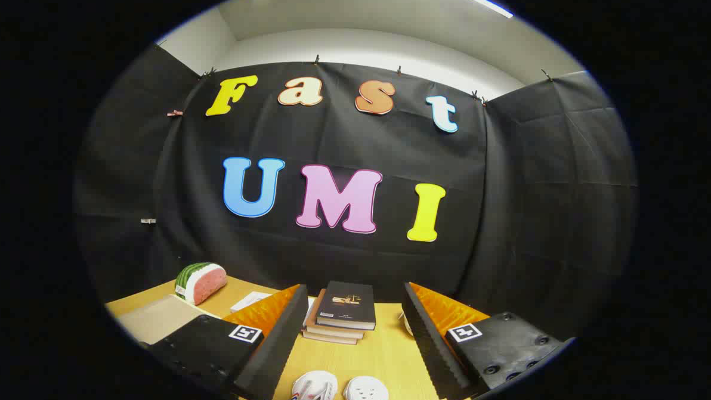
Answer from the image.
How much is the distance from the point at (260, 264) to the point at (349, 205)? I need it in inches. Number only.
20.5
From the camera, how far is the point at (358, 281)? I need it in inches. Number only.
32.2
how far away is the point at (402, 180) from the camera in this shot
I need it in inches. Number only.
33.4
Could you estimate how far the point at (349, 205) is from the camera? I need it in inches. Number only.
32.9
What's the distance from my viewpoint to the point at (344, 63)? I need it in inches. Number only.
33.4
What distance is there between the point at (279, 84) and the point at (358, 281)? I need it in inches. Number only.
47.9
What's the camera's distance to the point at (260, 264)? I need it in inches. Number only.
31.0
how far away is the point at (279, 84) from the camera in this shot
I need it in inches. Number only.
32.3
